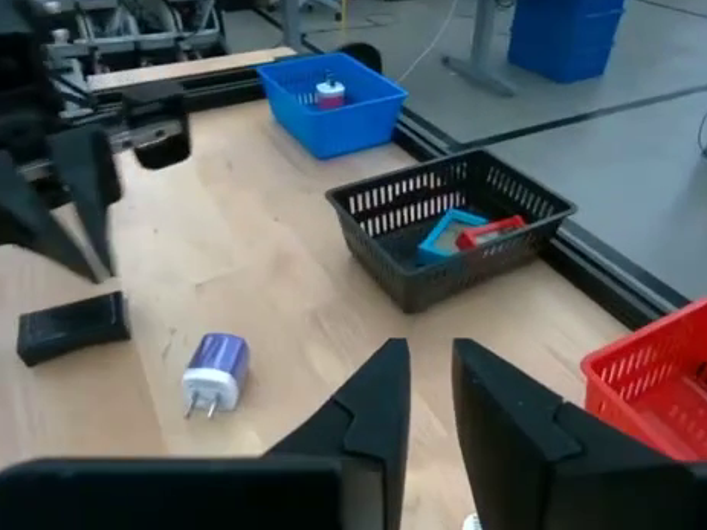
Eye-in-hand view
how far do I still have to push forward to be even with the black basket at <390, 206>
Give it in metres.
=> 0.296
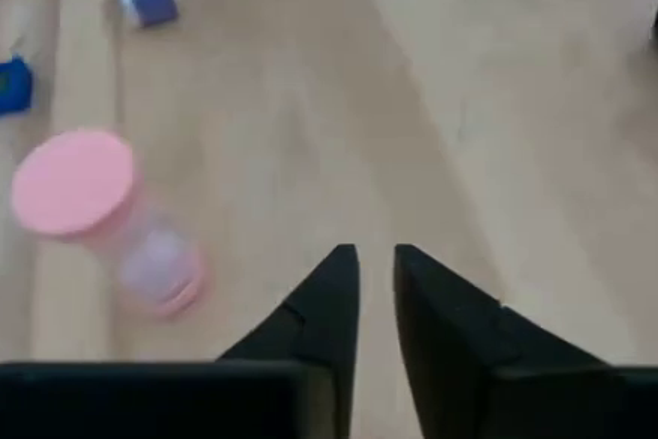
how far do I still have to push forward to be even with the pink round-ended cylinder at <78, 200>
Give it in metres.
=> 0.055
